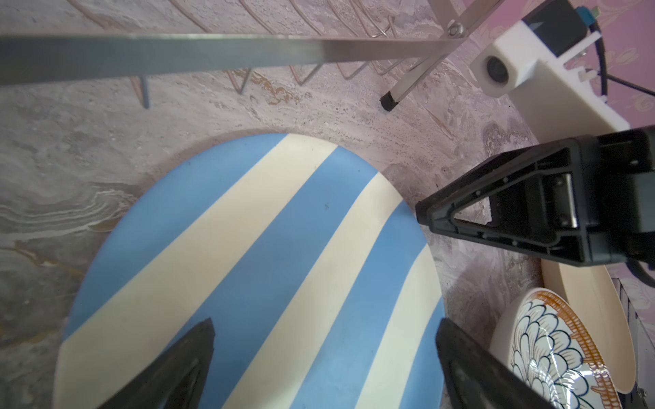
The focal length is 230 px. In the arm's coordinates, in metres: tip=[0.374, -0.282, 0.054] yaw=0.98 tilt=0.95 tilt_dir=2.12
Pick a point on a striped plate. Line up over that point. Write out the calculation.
Striped plate: pixel (274, 239)
Where the gripper would land: (288, 324)
Gap right in the picture ≈ -0.011 m
Gap up in the picture ≈ 0.042 m
Picture right, in the arm's axes = (cos(yaw), sin(yaw)) = (cos(0.98), sin(0.98)) = (0.557, 0.830)
Picture up, in the arm's axes = (-sin(yaw), cos(yaw)) = (-0.830, 0.557)
Move = gap right · picture right + gap up · picture up = -0.011 · (0.557, 0.830) + 0.042 · (-0.830, 0.557) = (-0.041, 0.014) m
Goal = tip + move = (0.374, -0.282) + (-0.041, 0.014) = (0.333, -0.268) m
Length of the move = √((-0.041)² + 0.014²) = 0.043 m
Lined up already (within 0.02 m)? 0.043 ≥ 0.02, so no
